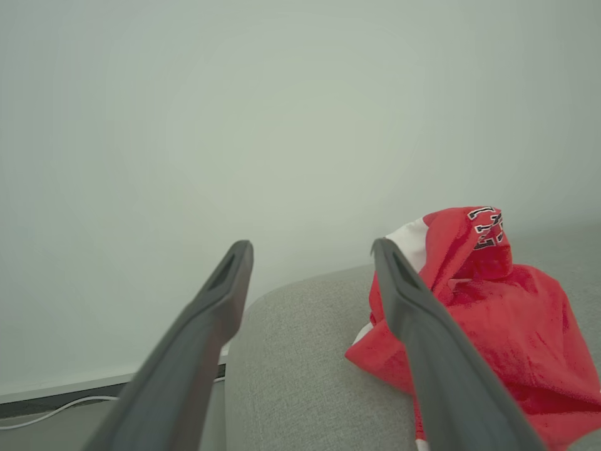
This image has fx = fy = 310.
Check whether the distance from the camera to the spot at pixel (91, 33) exceeds 800 millimetres. (Y/N)
N
Work out how far the seat at (308, 376) is from the camera's viewpoint.
261 millimetres
What's the depth of the spot at pixel (263, 354) in this frame?
302 millimetres
How far is the spot at pixel (128, 133) from the seat at (308, 376)?
377 millimetres
From where this photo was taken, how far away is the spot at pixel (339, 265)?
576 millimetres
